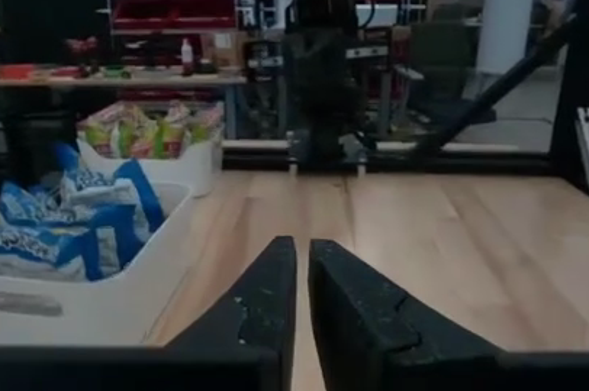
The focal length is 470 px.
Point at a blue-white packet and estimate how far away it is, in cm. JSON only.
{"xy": [41, 254], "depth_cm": 31.9}
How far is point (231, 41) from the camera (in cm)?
266.0
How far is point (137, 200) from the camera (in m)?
0.38
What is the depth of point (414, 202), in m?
0.60
